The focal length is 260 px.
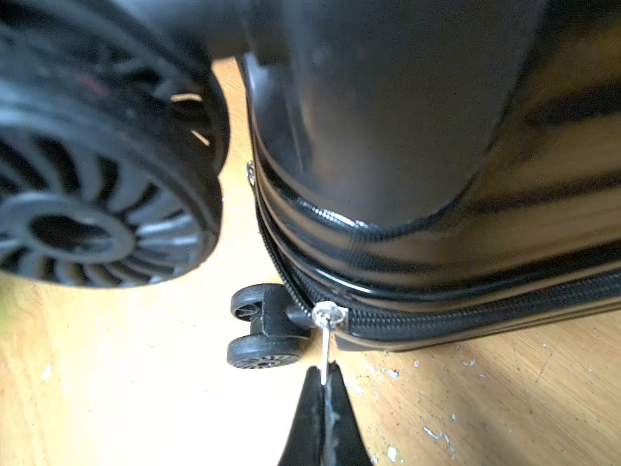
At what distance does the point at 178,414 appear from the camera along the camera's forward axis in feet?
0.631

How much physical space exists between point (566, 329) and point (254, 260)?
0.787 feet

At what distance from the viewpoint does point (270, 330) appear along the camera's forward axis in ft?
0.518

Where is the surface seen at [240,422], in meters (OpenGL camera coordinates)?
(-0.049, -0.123, -0.182)

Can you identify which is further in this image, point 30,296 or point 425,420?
point 30,296

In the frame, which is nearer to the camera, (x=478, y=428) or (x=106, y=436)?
(x=478, y=428)

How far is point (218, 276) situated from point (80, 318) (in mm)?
139

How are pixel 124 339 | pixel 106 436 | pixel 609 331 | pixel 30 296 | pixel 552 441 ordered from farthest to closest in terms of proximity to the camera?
pixel 30 296
pixel 124 339
pixel 106 436
pixel 609 331
pixel 552 441

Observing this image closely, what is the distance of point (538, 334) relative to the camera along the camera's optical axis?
6.97 inches

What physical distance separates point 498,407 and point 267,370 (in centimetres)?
15.3

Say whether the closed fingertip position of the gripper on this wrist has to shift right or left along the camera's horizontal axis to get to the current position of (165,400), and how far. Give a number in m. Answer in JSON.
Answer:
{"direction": "left", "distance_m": 0.111}

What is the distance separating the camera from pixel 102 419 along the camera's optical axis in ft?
0.656

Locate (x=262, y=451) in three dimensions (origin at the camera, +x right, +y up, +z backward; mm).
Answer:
(-32, -134, -171)

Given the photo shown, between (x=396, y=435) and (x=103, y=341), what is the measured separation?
0.250 meters

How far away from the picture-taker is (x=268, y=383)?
191 millimetres

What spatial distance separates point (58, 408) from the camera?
0.210 m

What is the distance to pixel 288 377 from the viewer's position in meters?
0.191

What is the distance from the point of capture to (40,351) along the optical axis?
0.786 feet

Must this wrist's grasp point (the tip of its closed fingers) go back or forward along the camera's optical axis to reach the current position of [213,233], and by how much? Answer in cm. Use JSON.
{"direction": "back", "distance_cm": 3.3}

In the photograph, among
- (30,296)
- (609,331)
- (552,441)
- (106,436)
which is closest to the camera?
(552,441)

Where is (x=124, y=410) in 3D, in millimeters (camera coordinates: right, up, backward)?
(-143, -127, -201)

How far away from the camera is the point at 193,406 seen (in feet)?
0.634

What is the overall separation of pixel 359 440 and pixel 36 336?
334mm

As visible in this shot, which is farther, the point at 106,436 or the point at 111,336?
the point at 111,336

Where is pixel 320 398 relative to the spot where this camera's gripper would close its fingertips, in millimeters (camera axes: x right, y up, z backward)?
(2, 5, 19)

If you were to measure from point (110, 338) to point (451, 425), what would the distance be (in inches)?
10.91

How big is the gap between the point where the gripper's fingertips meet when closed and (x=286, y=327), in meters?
0.067
